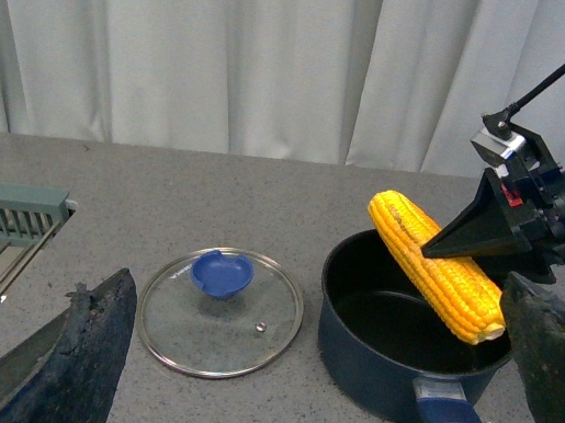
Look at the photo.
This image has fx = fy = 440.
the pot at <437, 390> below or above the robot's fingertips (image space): Below
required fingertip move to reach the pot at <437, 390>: Right: 105 millimetres / down: 203 millimetres / forward: 123 millimetres
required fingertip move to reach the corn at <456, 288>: Right: 110 millimetres / down: 125 millimetres / forward: 143 millimetres
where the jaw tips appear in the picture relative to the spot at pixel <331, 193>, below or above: Below
